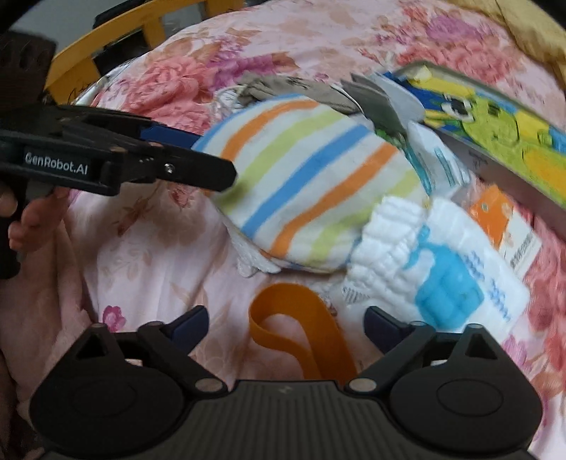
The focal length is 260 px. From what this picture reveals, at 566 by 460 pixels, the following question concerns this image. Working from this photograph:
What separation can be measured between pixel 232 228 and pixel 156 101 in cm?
26.5

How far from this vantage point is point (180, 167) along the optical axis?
12.0 cm

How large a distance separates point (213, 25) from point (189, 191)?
1.223 ft

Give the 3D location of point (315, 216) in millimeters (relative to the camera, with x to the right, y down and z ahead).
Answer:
(18, -19, 163)

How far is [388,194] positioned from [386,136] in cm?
8.4

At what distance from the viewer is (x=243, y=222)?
0.541 ft

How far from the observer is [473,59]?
35.1cm

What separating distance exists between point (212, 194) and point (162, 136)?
0.207 feet

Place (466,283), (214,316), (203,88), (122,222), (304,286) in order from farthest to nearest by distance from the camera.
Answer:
(203,88), (122,222), (214,316), (304,286), (466,283)

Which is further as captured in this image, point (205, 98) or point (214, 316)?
point (205, 98)

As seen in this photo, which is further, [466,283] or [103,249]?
[103,249]

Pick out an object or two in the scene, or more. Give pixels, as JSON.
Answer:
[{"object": "yellow bed rail", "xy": [114, 30]}]

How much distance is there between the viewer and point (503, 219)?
0.576 ft

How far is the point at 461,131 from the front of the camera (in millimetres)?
284

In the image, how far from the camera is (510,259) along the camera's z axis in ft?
0.523

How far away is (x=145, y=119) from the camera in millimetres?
164

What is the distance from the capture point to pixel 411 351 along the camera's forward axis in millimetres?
69

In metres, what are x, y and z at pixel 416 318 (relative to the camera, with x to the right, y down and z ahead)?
(0.082, 0.046, 0.147)
